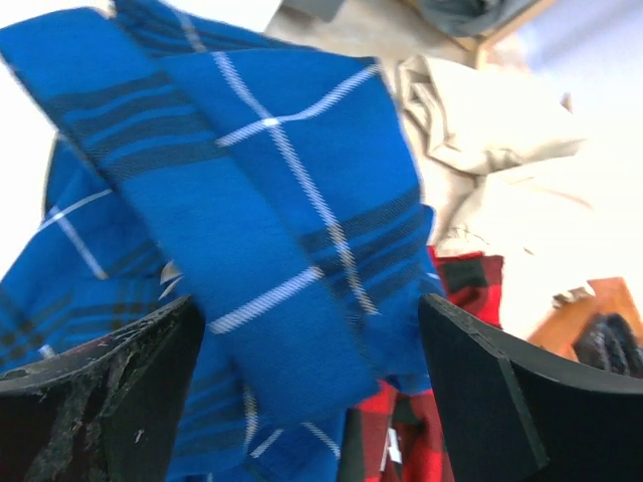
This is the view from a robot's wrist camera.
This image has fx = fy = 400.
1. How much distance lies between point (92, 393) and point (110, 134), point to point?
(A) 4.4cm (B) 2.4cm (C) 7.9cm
(C)
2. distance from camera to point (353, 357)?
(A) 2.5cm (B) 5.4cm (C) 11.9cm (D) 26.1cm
(C)
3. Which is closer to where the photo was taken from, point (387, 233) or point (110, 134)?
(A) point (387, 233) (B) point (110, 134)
(B)
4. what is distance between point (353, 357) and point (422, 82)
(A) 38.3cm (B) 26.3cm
(A)
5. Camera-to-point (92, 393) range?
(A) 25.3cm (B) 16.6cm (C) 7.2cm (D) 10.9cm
(C)
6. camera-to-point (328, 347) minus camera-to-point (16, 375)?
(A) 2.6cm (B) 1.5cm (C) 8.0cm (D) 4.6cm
(D)
